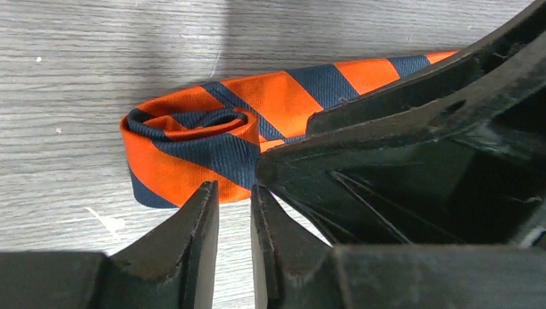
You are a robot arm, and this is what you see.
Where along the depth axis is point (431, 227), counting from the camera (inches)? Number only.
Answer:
4.4
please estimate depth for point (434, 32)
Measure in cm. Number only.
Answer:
22.4
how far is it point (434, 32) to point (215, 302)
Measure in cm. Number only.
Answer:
20.1
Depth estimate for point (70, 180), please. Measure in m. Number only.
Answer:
0.166
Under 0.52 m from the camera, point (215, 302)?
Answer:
Yes
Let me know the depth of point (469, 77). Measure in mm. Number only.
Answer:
124
